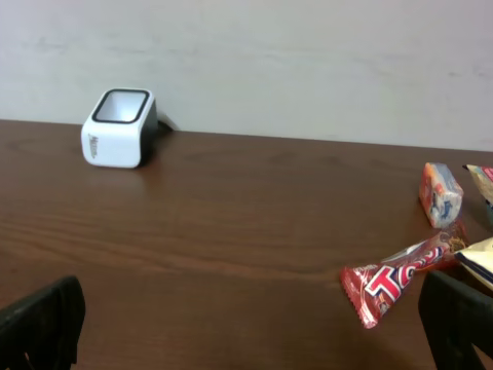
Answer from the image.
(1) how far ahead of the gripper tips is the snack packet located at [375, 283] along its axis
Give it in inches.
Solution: 6.8in
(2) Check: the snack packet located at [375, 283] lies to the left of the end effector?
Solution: no
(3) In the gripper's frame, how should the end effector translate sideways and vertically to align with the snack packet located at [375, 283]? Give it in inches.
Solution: 4.7in right, then 5.6in down
